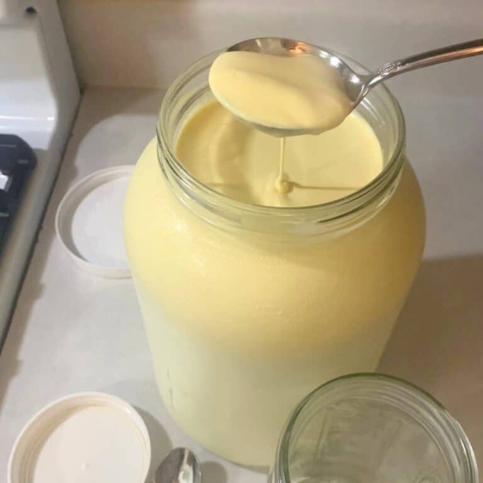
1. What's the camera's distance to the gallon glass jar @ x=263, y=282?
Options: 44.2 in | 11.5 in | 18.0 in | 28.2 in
18.0 in
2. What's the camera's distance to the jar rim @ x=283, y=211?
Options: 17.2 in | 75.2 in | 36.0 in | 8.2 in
17.2 in
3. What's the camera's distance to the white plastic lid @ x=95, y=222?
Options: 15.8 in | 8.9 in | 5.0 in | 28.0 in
28.0 in
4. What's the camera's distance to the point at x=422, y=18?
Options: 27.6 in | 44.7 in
27.6 in
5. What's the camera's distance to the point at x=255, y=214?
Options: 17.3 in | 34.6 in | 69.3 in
17.3 in
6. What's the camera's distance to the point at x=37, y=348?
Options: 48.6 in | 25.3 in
25.3 in
